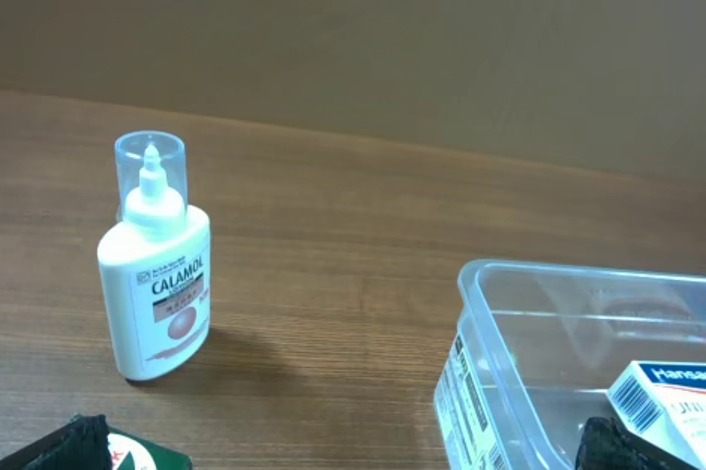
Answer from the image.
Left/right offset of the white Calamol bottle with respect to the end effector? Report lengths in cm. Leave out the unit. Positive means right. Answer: -9.0
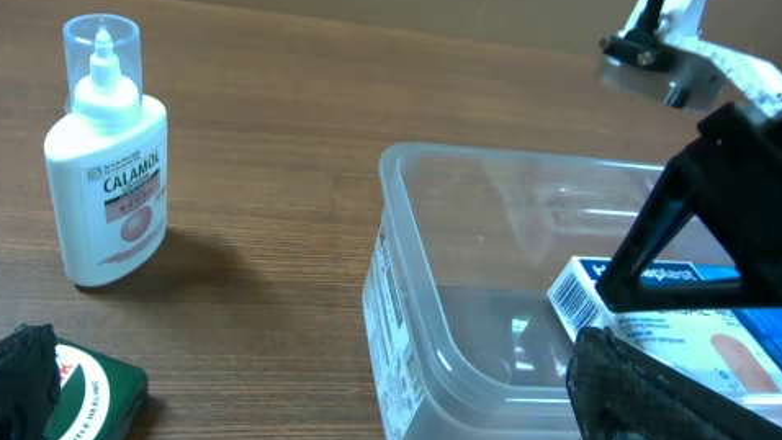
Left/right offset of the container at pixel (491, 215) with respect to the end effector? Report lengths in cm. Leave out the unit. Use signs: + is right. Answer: 9.3
